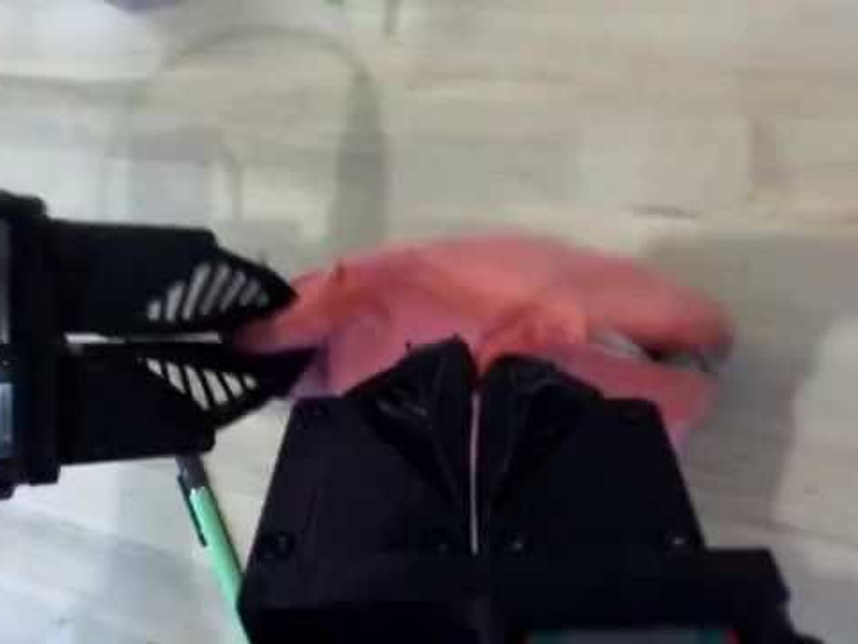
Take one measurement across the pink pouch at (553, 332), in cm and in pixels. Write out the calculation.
Physical size: about 19.2 cm
Edge pixels: (295, 302), (726, 353)
Size in pixels = sqrt((726 - 295)^2 + (353 - 302)^2) = 434 px
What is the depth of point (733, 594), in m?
0.099
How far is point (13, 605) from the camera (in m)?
0.421
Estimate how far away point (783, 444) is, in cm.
29.2
